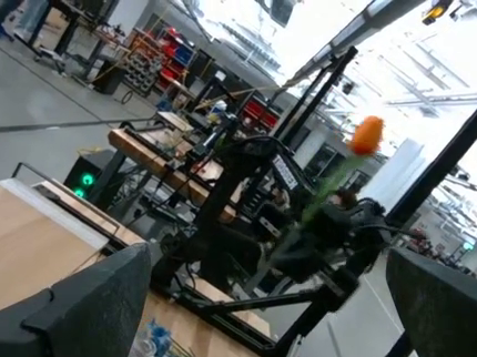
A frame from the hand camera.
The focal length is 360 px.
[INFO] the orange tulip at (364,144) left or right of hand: Right.
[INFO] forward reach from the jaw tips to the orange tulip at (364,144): 0.283m.
